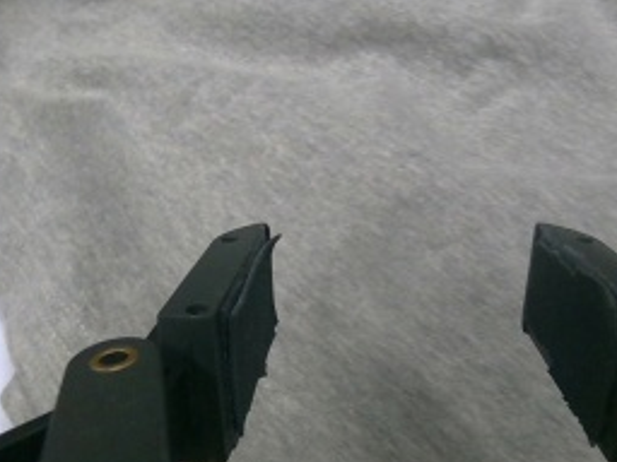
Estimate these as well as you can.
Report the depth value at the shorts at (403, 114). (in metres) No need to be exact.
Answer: 0.20 metres
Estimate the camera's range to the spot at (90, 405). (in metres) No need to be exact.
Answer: 0.06 metres
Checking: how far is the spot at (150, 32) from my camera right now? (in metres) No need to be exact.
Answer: 0.25 metres
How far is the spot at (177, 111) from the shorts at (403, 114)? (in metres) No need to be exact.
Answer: 0.09 metres
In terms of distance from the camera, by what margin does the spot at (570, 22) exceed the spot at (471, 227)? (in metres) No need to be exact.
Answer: 0.05 metres
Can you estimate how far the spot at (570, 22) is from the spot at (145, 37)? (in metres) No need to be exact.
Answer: 0.19 metres
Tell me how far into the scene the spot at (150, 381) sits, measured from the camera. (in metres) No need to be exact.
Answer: 0.07 metres
